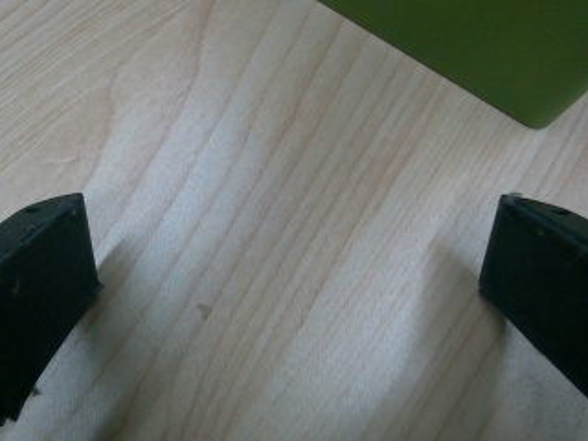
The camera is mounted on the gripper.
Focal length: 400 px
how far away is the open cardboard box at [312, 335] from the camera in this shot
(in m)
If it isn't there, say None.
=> None
Point to the green box, then give the depth in m. If it isn't there, say None.
=> [511, 56], 0.107 metres
How much distance separates the camera from the surface at [388, 239] in m?
=> 0.102 metres.
